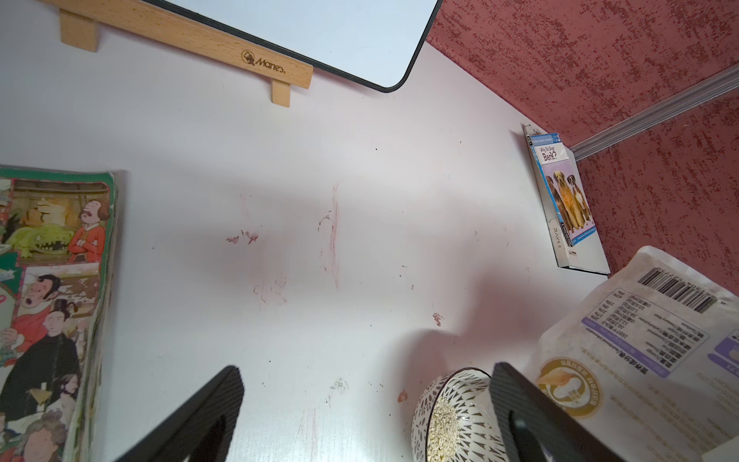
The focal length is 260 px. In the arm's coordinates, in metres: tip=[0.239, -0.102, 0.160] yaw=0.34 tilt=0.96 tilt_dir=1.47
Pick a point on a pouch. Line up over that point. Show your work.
Pouch: at (639, 360)
Where the gripper would land: (274, 354)
Gap right in the picture ~ 0.210 m
Gap up in the picture ~ -0.003 m
Picture right, in the arm's axes = (cos(yaw), sin(yaw)) = (cos(0.34), sin(0.34)) = (0.943, 0.333)
Picture up, in the arm's axes = (-sin(yaw), cos(yaw)) = (-0.333, 0.943)
Move = gap right * picture right + gap up * picture up = 0.210 * (0.943, 0.333) + (-0.003) * (-0.333, 0.943) = (0.199, 0.067) m
Target = tip + move = (0.239, -0.102) + (0.199, 0.067) = (0.438, -0.035) m
Length of the move = sqrt(0.199**2 + 0.067**2) = 0.210 m
Lined up before moving (within 0.02 m)? 0.210 >= 0.02, so no
